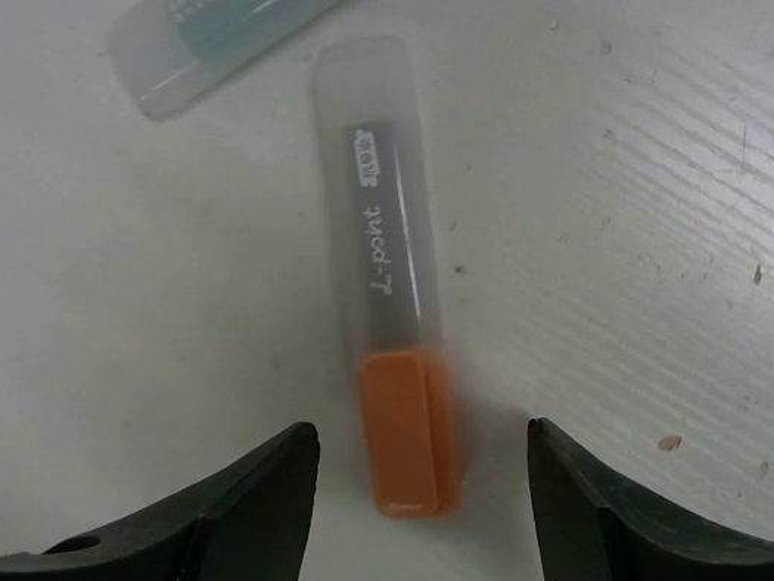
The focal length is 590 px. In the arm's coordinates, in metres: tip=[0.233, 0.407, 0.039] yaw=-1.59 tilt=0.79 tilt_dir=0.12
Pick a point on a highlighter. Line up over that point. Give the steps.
Highlighter: at (366, 95)
Spot straight below the gripper: (421, 433)
Gap right in the image ≈ -0.013 m
Gap up in the image ≈ 0.085 m
Image right, in the arm's axes = (cos(yaw), sin(yaw)) = (cos(-1.59), sin(-1.59)) = (-0.019, -1.000)
Image up, in the arm's axes = (-sin(yaw), cos(yaw)) = (1.000, -0.019)
Move = gap right × image right + gap up × image up = -0.013 × (-0.019, -1.000) + 0.085 × (1.000, -0.019) = (0.085, 0.011) m
Target = tip + move = (0.233, 0.407) + (0.085, 0.011) = (0.318, 0.418) m
Length of the move = √(0.085² + 0.011²) = 0.086 m
Lined up before the move (within 0.02 m)? 0.086 ≥ 0.02, so no
